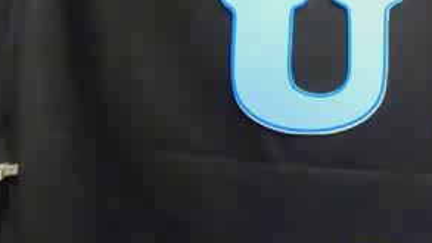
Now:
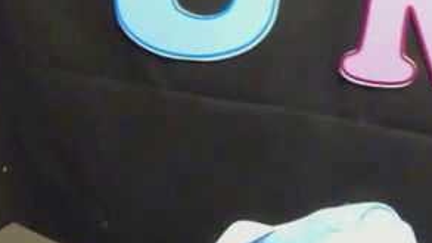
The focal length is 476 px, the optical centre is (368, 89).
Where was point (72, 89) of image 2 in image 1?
[182, 167]
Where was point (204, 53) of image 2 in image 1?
[323, 128]
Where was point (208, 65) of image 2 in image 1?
[326, 138]
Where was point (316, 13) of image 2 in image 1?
[419, 85]
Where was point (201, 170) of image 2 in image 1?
[321, 235]
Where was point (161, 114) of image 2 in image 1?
[280, 185]
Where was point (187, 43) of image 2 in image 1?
[307, 119]
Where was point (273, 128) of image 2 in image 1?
[391, 189]
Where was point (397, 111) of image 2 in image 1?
out of view
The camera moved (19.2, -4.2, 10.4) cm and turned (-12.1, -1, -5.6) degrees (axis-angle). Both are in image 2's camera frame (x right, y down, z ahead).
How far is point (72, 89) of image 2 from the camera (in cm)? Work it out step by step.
Match in image 1: (182, 167)
Lens distortion: too large to triangulate
Depth by eye: about 72.3 cm
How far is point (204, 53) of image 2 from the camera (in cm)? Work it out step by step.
Match in image 1: (323, 128)
Lens distortion: too large to triangulate
Depth by eye: about 70.4 cm
